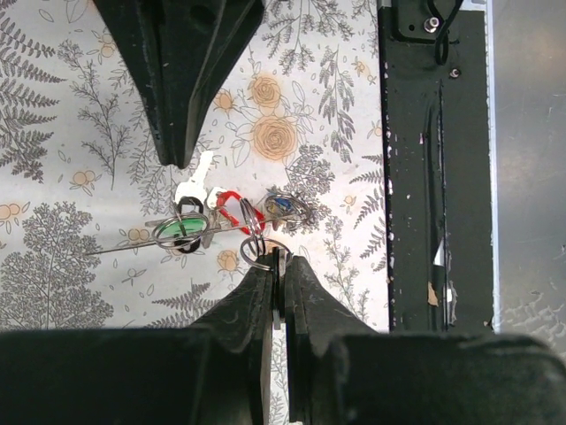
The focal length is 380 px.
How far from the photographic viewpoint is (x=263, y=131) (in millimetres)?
342

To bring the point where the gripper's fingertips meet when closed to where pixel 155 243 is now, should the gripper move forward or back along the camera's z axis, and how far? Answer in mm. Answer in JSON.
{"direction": "forward", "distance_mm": 169}

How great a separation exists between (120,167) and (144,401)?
12.35 inches

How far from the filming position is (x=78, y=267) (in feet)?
1.004

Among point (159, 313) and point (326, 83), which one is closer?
point (159, 313)

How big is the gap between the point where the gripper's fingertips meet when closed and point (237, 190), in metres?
0.196

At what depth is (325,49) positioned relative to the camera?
14.05 inches

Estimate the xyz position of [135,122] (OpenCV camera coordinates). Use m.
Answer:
(-0.122, -0.074, 0.316)

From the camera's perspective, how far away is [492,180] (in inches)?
15.70

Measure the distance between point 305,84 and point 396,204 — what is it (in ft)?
0.476

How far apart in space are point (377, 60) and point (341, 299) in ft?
0.768

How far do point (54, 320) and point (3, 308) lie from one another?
0.120 feet

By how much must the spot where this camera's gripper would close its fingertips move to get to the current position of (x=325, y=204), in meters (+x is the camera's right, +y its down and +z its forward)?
(0.040, -0.028, 0.208)

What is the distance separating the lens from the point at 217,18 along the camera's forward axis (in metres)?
0.111

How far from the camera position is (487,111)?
1.302ft

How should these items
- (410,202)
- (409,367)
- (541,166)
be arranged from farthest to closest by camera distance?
1. (541,166)
2. (410,202)
3. (409,367)

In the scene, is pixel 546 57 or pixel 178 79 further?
pixel 546 57

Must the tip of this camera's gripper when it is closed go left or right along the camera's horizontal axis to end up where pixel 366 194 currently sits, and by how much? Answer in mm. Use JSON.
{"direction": "right", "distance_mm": 80}

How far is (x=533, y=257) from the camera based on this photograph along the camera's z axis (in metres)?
0.413

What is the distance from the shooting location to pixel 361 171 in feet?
1.199

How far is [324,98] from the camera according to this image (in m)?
0.357

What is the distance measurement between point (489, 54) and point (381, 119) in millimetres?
147

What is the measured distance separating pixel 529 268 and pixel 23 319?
48.9cm

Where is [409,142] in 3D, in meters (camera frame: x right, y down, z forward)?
(0.127, -0.069, 0.377)

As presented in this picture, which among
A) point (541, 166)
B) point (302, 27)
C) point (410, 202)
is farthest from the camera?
point (541, 166)

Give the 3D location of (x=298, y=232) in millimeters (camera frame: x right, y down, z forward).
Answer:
(14, 18, 351)
